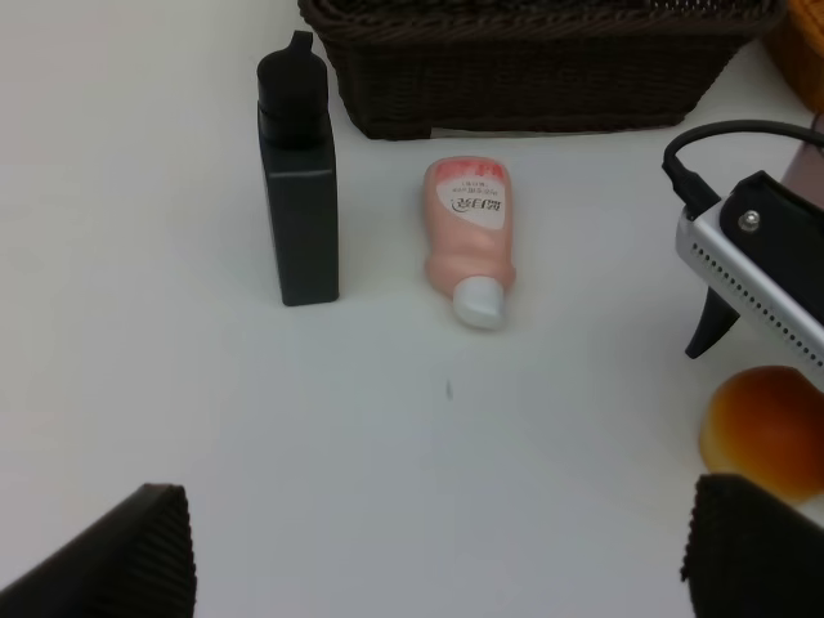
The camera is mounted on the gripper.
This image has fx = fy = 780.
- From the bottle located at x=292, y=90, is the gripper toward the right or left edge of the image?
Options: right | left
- right
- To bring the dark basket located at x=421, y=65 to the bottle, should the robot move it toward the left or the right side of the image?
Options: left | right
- left
